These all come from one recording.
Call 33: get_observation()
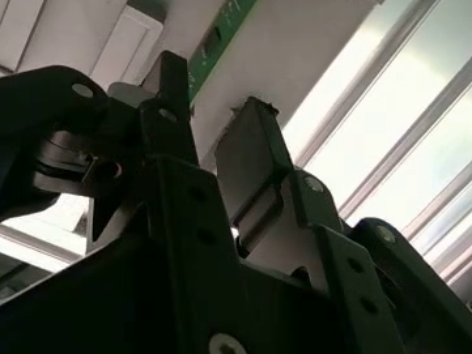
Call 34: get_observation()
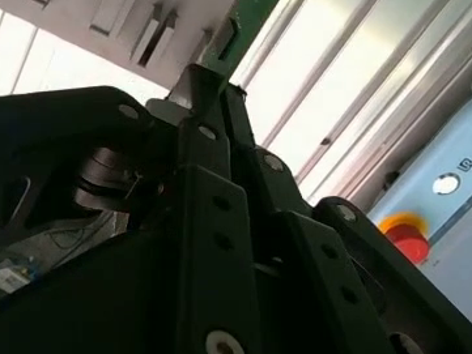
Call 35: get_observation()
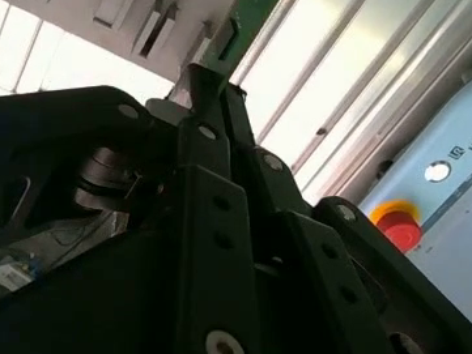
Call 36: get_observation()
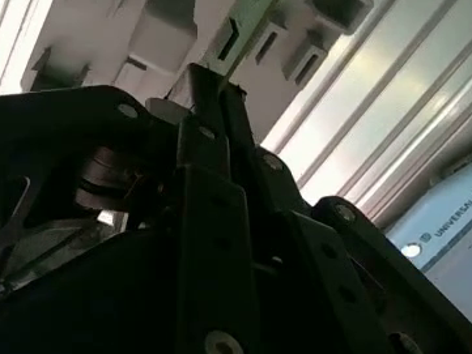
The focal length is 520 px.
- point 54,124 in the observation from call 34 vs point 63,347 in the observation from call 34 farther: Point 54,124 in the observation from call 34
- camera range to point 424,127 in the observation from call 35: 37.1 cm
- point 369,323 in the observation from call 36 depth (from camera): 8.6 cm
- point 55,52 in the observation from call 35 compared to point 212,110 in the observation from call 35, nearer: Point 212,110 in the observation from call 35
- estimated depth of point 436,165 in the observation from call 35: 37.4 cm
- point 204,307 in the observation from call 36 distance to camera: 7.3 cm
